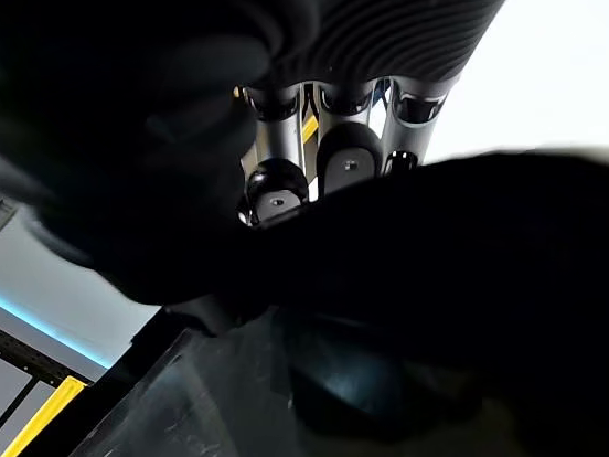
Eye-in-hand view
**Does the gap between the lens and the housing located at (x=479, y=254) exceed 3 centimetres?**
yes

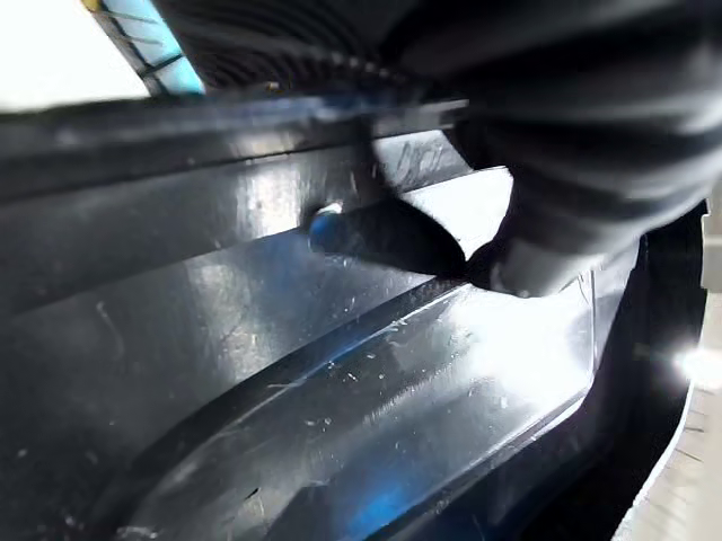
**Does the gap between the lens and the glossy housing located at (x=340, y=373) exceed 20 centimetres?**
no

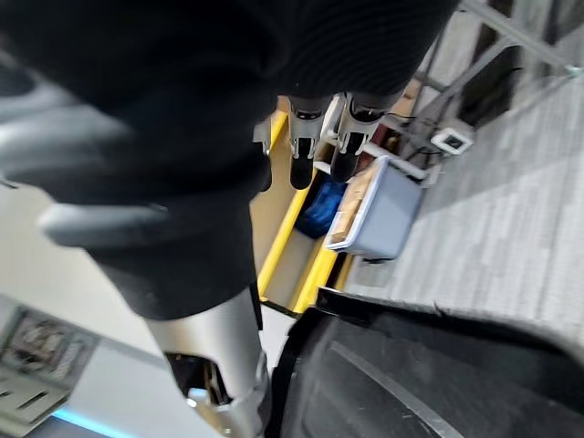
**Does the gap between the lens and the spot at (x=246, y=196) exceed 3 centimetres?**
yes

